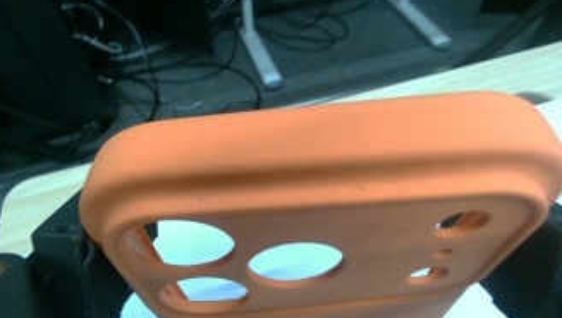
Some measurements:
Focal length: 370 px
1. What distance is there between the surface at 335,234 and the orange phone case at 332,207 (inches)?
0.3 inches
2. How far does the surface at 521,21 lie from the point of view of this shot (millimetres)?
1357 millimetres
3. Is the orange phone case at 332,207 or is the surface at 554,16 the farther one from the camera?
the surface at 554,16
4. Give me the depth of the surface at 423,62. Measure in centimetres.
150.2 centimetres
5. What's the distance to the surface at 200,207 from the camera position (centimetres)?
5.5 centimetres
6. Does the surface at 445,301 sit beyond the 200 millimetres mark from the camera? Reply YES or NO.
NO
